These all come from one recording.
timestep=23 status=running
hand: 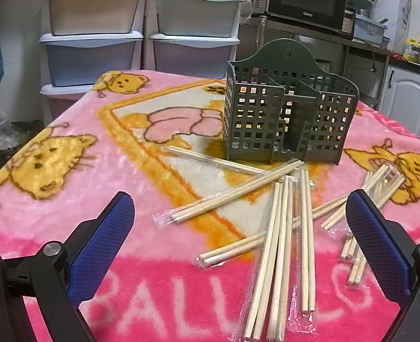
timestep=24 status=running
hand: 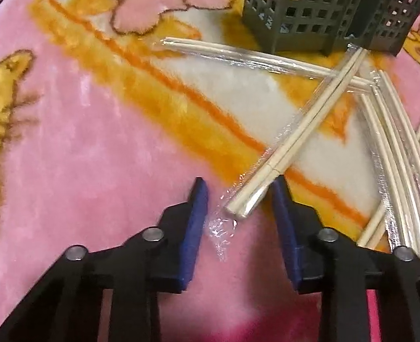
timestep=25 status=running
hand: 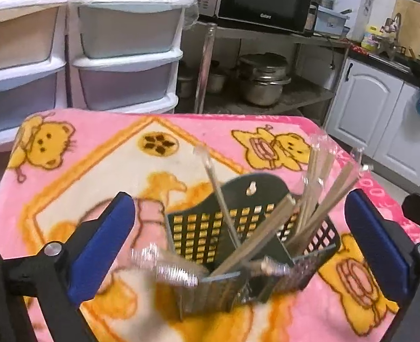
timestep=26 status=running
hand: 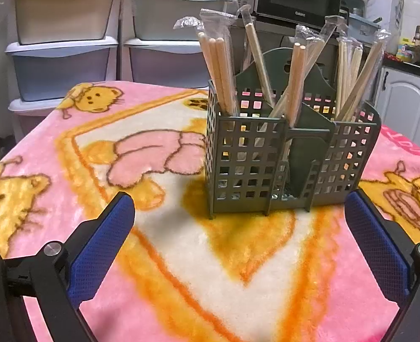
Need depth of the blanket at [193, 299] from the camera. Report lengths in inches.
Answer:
Close to 7.0 inches.
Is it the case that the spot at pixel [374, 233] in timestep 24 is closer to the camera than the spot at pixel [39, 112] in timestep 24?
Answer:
yep
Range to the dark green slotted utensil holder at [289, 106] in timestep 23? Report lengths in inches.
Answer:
I'd say 12.6 inches.
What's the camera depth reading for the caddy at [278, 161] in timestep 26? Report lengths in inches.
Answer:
9.2 inches or so.
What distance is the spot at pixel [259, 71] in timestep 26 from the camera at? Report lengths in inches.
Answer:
Maybe 9.9 inches.
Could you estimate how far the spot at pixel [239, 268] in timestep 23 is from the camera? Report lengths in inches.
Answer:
The spot at pixel [239, 268] in timestep 23 sits about 7.7 inches away.
